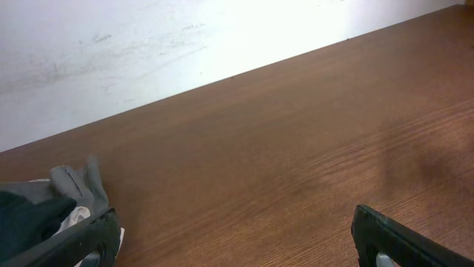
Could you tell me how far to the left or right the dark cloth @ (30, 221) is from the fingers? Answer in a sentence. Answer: That's 198 millimetres to the left.
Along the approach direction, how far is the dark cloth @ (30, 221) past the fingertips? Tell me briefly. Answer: 96 millimetres or so.
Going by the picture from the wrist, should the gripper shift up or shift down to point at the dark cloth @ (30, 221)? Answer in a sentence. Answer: Move down in the image.
